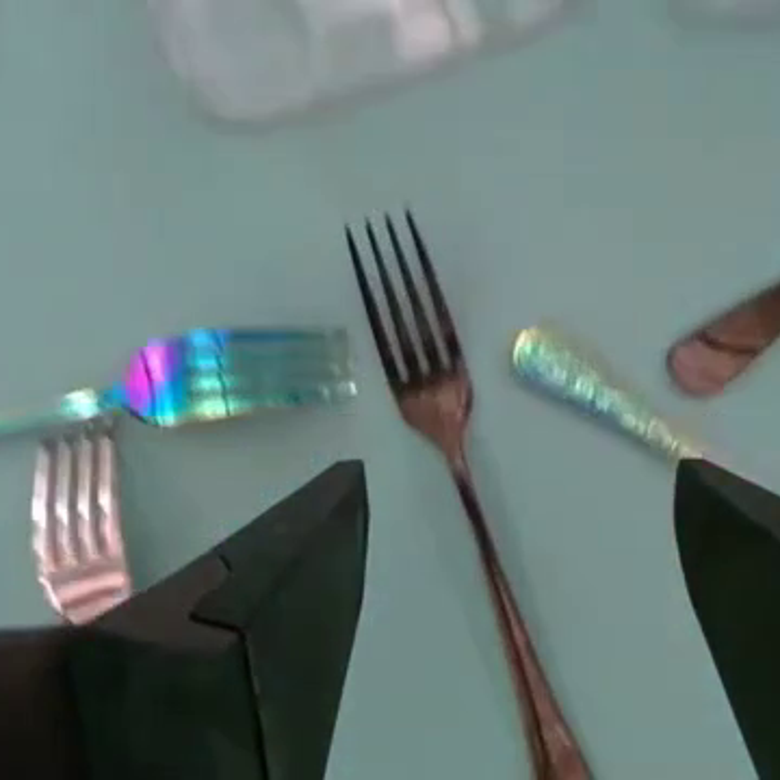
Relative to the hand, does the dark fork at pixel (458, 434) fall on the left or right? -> left
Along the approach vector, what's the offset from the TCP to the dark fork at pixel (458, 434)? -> approximately 0.102 metres
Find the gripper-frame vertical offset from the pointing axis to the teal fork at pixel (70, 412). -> 0.027 metres down
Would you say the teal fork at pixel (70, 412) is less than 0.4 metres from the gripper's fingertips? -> yes
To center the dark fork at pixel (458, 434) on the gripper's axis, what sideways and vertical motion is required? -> 0.011 metres left, 0.033 metres down
